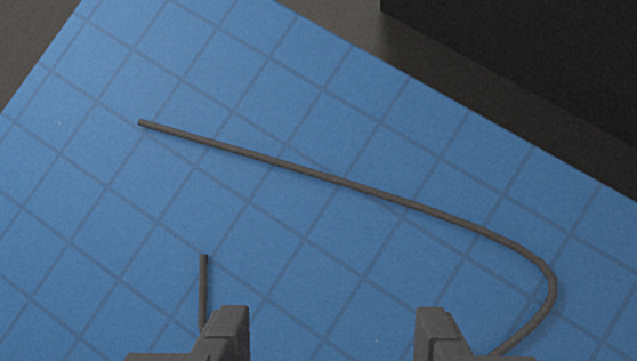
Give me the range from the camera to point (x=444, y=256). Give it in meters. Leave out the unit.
0.291

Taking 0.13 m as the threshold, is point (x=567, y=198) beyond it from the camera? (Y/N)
Y

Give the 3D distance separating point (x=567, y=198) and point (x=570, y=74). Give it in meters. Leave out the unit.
0.630

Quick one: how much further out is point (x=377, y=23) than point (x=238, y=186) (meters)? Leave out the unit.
0.700

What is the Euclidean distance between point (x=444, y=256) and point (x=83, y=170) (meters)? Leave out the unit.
0.258

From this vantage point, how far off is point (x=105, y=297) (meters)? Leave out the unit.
0.319

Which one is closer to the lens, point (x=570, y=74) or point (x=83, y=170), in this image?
point (x=83, y=170)

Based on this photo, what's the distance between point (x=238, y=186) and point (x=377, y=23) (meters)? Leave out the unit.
0.801

